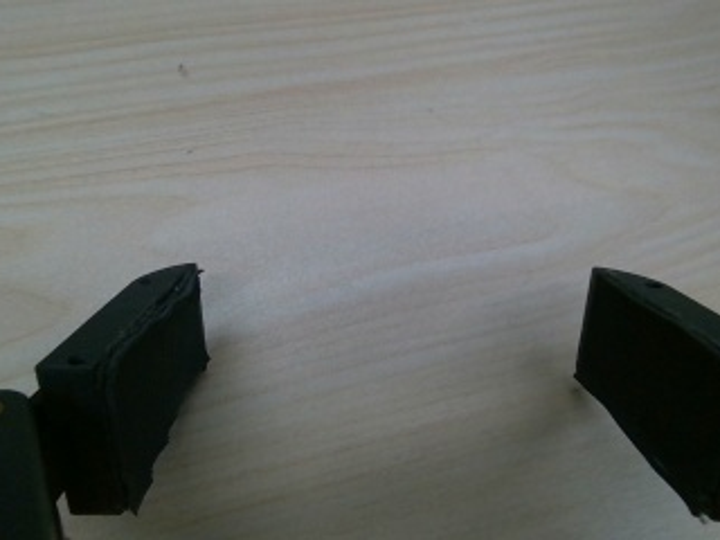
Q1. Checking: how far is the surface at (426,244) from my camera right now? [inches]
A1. Roughly 4.7 in from the viewpoint.

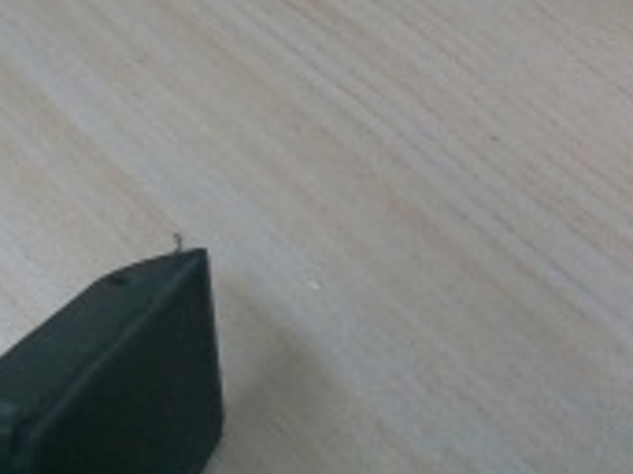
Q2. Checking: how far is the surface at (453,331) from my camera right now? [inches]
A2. Roughly 4.1 in from the viewpoint.

